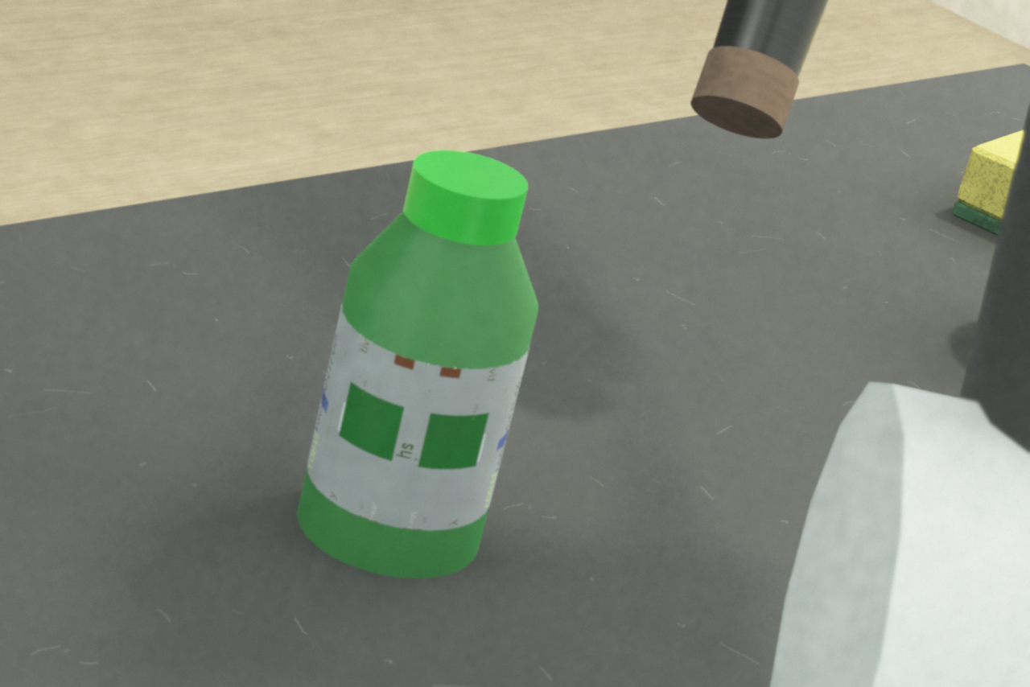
For the bottle at [423, 375] versus point [982, 314], closer to the camera is point [982, 314].
The camera is separated from point [667, 406] by 80.4 centimeters.
Between point [973, 587] and point [327, 590], the lens is nearest to point [973, 587].
From the viewpoint of this photo, point [32, 257] is 79.9 centimeters away.
As far as I can tell, point [131, 429] is 71.3 centimeters from the camera.
The camera is separated from point [659, 552] by 71.7 centimeters.
The distance of the bottle at [423, 375] from point [982, 314] is about 26.8 centimeters.
